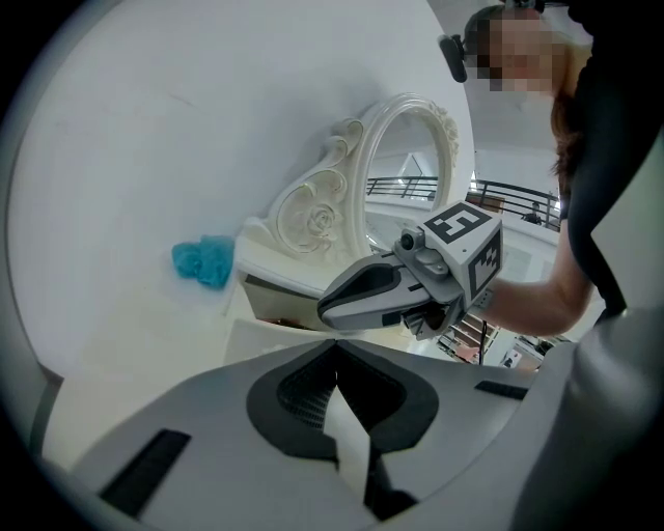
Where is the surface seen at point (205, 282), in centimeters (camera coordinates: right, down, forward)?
(-19.6, 2.8, 20.4)

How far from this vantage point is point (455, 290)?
0.12 meters

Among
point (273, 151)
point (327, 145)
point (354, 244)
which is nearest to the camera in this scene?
point (273, 151)

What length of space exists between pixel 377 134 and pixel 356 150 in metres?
0.07

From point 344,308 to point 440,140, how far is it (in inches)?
29.59

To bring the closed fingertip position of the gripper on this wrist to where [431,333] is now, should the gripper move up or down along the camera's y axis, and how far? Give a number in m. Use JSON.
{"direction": "down", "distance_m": 0.027}

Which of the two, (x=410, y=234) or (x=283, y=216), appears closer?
(x=410, y=234)

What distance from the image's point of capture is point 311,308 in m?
0.26

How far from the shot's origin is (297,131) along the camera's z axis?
10.17 inches

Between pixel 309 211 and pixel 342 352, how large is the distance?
10.13 inches

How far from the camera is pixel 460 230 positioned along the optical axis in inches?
4.63

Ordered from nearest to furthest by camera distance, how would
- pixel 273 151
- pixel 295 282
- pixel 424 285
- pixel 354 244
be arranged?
pixel 424 285 < pixel 295 282 < pixel 273 151 < pixel 354 244

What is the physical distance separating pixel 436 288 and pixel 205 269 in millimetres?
300

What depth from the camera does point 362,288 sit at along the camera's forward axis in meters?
0.18

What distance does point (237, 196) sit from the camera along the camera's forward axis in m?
0.25

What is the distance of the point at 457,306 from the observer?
12.0 cm

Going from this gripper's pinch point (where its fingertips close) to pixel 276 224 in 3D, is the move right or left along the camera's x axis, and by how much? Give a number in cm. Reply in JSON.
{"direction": "left", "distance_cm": 10.9}

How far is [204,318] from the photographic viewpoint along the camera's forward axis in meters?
0.18

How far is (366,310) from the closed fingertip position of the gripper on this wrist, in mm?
35

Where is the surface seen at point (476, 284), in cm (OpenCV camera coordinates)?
(13.0, 1.8, 11.2)

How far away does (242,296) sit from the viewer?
14.7 centimetres

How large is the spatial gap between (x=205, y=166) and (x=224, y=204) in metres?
0.08

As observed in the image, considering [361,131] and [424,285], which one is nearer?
[424,285]

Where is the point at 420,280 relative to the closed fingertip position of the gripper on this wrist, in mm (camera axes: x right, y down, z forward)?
(76, -38, 29)

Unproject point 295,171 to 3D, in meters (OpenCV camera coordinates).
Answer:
(-0.077, -0.191, 0.289)

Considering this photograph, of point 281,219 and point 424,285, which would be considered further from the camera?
point 281,219

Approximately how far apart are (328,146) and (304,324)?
1.158ft
